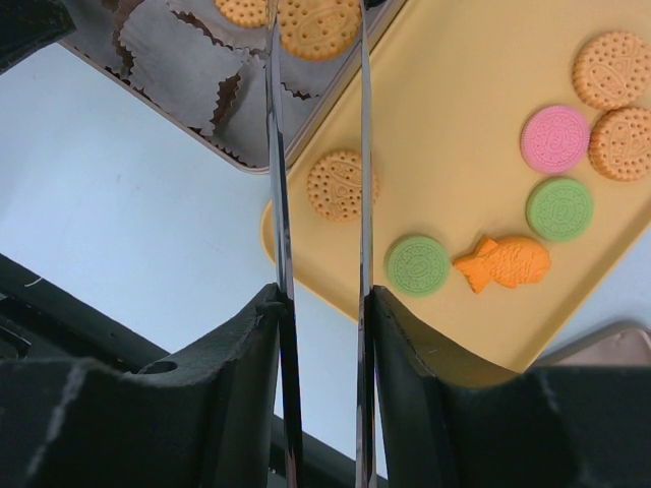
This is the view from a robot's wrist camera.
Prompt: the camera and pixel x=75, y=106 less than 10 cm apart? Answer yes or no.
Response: No.

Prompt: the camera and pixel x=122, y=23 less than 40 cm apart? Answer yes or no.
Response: Yes.

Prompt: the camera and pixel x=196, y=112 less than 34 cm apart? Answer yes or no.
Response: Yes.

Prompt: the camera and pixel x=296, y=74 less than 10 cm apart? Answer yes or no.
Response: No.

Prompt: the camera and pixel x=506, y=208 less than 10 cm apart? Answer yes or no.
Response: No.

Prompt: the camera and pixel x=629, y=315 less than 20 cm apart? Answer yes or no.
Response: No.

